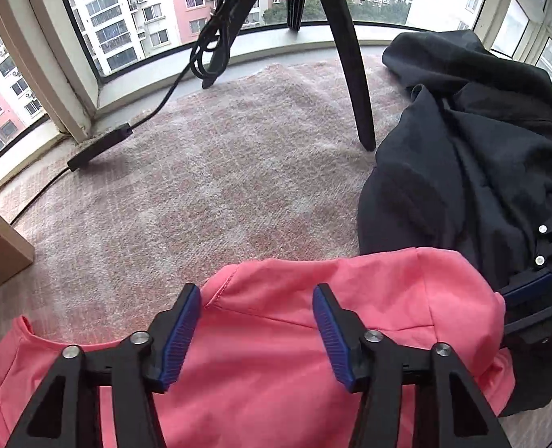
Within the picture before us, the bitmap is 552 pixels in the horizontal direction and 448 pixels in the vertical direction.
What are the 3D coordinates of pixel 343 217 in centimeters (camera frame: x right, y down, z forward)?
(4.6, -0.4, 16.4)

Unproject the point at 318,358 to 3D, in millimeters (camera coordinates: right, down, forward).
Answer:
(23, 69, 114)

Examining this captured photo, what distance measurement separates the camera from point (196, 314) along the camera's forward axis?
0.350 ft

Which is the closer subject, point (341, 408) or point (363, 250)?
point (341, 408)

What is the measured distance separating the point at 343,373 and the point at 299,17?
32.9 cm

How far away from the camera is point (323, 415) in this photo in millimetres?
97

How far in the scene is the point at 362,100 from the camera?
0.159 metres

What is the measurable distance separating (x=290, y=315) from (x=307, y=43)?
295 mm

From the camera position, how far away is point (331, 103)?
0.211 meters

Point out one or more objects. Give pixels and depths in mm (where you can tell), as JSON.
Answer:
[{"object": "pink garment", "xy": [261, 353], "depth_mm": 116}, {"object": "dark navy garment", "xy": [475, 175]}, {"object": "black tripod leg", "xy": [358, 82], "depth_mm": 149}, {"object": "pinkish carpet", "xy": [201, 191], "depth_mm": 167}]

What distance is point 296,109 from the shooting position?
0.674 ft

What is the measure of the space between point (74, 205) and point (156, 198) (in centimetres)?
8.3

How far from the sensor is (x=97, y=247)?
0.478ft

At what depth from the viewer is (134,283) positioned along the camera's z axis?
5.43 inches

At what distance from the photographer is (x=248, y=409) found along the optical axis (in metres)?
0.101

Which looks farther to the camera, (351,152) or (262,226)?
(351,152)

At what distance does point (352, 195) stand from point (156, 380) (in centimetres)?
16.0

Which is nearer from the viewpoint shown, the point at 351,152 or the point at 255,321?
the point at 255,321
